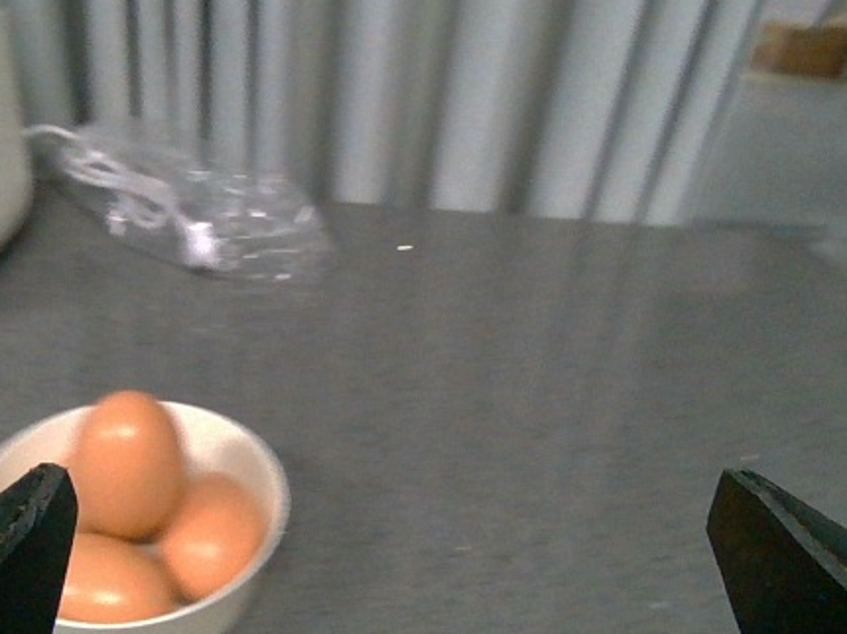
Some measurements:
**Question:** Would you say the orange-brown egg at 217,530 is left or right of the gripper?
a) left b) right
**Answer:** a

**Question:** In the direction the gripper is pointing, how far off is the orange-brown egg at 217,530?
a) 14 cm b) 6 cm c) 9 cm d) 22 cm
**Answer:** a

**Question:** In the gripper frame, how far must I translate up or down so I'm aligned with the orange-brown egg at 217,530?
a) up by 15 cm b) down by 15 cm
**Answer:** b

